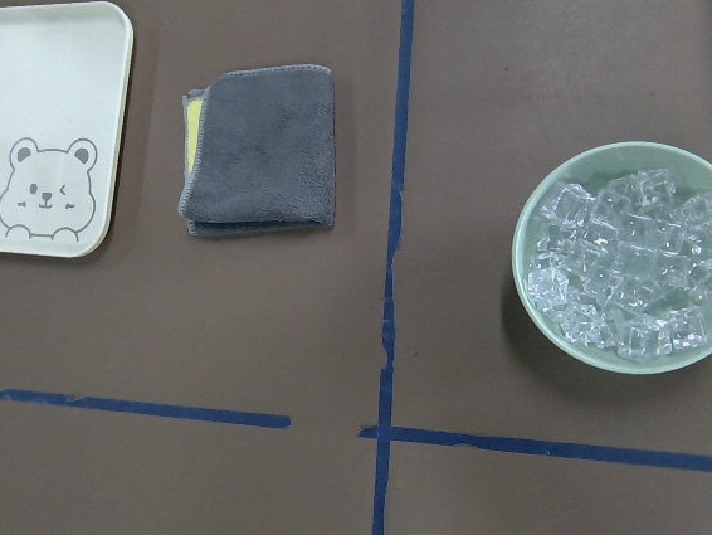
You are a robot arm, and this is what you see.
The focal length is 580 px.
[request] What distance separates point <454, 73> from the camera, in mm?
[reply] 430 millimeters
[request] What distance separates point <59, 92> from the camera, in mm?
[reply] 521 millimeters
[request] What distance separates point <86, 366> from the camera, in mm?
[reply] 492 millimeters
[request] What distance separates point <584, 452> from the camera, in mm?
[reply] 383 millimeters
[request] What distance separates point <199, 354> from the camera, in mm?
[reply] 465 millimeters
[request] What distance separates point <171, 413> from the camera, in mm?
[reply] 467 millimeters
